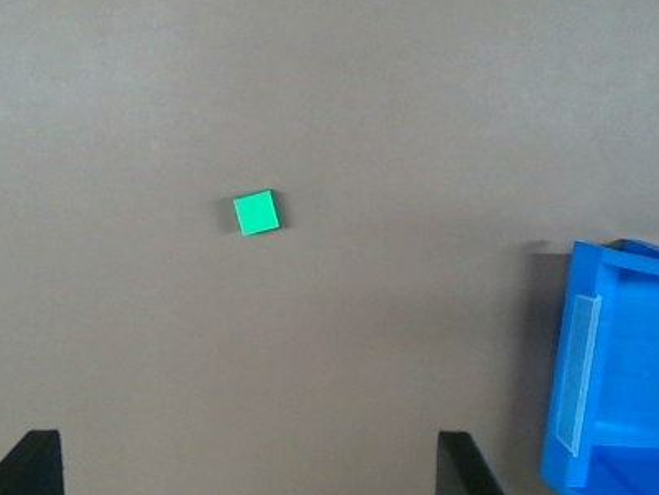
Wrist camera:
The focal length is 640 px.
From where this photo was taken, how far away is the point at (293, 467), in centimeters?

67.2 centimeters

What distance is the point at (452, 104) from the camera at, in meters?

0.620 meters

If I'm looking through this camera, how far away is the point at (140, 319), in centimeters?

63.3 centimeters

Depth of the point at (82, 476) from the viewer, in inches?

25.9 inches

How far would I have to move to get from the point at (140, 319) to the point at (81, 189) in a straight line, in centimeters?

14.1 centimeters

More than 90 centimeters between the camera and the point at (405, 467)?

no

